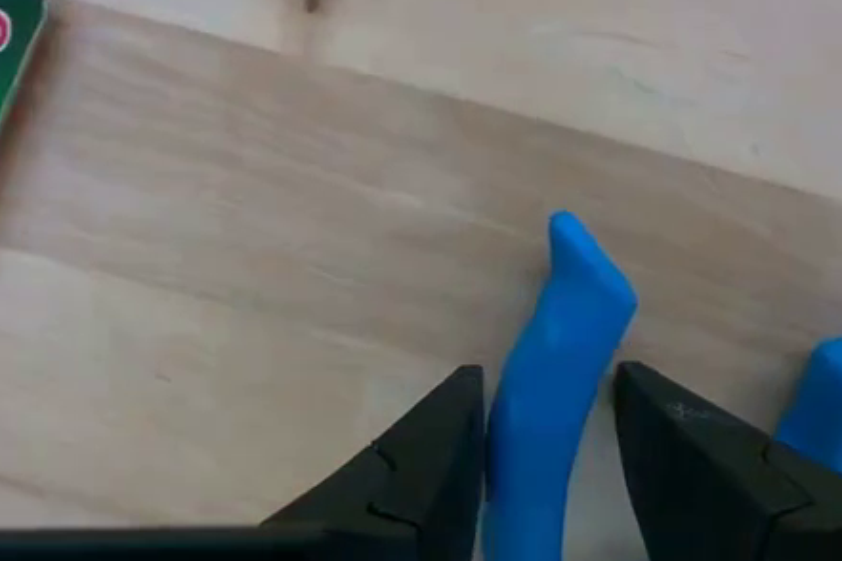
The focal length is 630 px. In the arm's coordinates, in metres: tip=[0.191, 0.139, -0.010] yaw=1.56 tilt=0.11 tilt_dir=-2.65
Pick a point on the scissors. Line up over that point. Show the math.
Scissors: at (552, 401)
Where the gripper would land: (561, 399)
Gap right in the image: about -0.002 m
Gap up in the image: about 0.003 m
Image right, in the arm's axes = (cos(yaw), sin(yaw)) = (cos(1.56), sin(1.56)) = (0.011, 1.000)
Image up, in the arm's axes = (-sin(yaw), cos(yaw)) = (-1.000, 0.011)
Move = gap right * image right + gap up * image up = -0.002 * (0.011, 1.000) + 0.003 * (-1.000, 0.011) = (-0.003, -0.002) m
Target = tip + move = (0.191, 0.139) + (-0.003, -0.002) = (0.188, 0.137) m
Length of the move = sqrt((-0.003)^2 + (-0.002)^2) = 0.004 m
Lined up before moving (within 0.02 m)? 0.004 < 0.02, so yes
